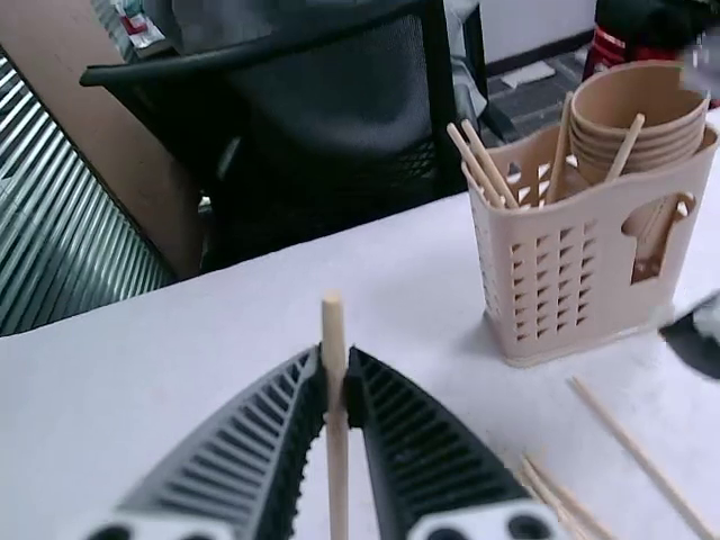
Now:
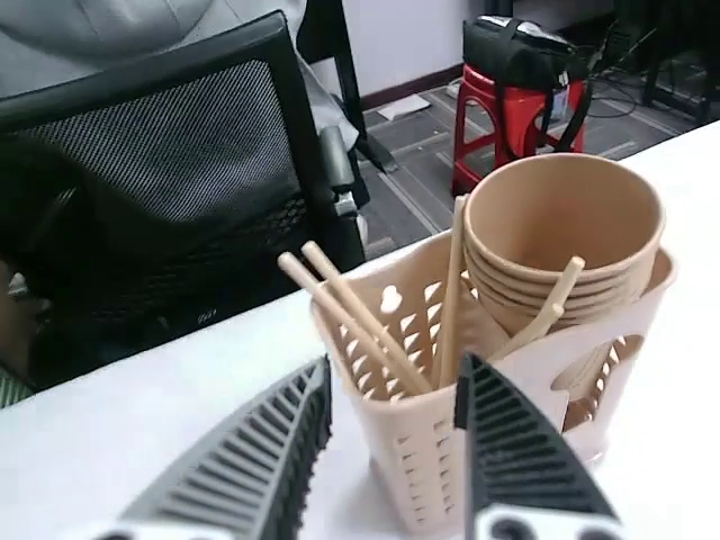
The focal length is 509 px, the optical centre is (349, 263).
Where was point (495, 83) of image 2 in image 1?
[626, 46]
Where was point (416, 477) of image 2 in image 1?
[521, 289]
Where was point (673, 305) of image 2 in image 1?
out of view
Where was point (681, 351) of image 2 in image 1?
out of view
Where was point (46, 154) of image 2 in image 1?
[246, 94]
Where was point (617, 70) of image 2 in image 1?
out of view
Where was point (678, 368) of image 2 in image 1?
out of view
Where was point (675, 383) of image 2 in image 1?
out of view
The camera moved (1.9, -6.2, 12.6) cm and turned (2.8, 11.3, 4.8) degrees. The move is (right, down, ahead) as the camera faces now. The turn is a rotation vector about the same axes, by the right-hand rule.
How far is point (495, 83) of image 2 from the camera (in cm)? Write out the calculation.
Match in image 1: (626, 46)
Lens distortion: small
Corrected for the turn = (626, 46) rotated by (-2.8, -11.3, -4.8) degrees = (488, 74)
Parallax in y = 74 - 83 = -9 px, too small to triangulate
Depth by eye: about 140.1 cm
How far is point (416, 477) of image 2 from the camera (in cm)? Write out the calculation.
Match in image 1: (521, 289)
Lens distortion: small
Corrected for the turn = (521, 289) rotated by (-2.8, -11.3, -4.8) degrees = (418, 303)
Parallax in y = 303 - 477 = -174 px
Pixels from centre = 303 - 263 = 40 px
Depth = (focal length * move down - pixels from centre * move ahead) / parallax = (509 * (-6.2) - 40 * 12.6) / (-174) = (-3155.8 - 504) / (-174) = -3659.8 / (-174) = 21.0 cm
